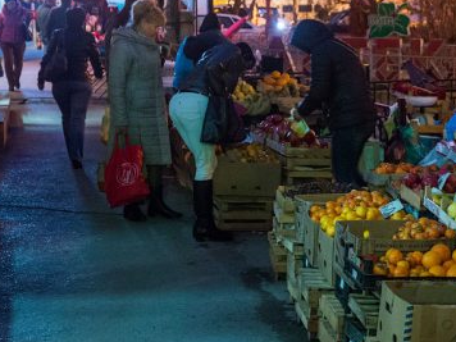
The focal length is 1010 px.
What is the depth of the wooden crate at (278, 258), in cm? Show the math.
Edges: (273, 232), (277, 279)
True size ≈ 34.7 cm
Apparent size = √((277 - 273)² + (279 - 232)²) = 47 px
Depth = focal length × true size / apparent size = 1010 × 34.7 / 47 = 745.7 cm
